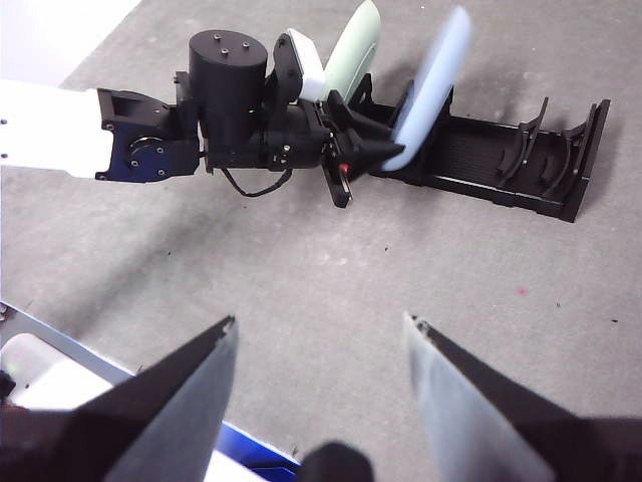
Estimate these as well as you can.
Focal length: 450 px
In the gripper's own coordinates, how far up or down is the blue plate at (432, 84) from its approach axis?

Shift 5.3 centimeters up.

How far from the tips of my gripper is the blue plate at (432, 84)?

37.4 centimeters from the fingertips.

